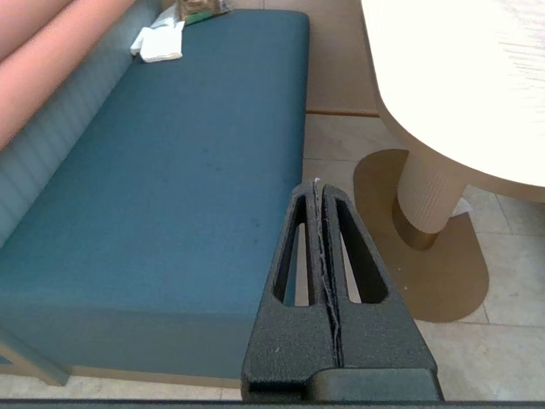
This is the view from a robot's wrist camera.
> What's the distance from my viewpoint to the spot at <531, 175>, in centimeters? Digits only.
34.6
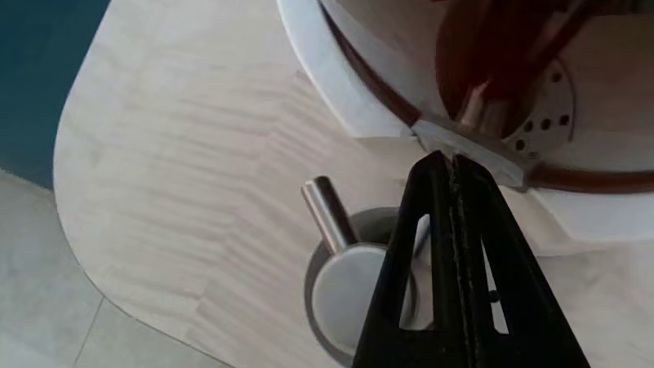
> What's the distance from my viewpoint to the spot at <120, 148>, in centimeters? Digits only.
46.4
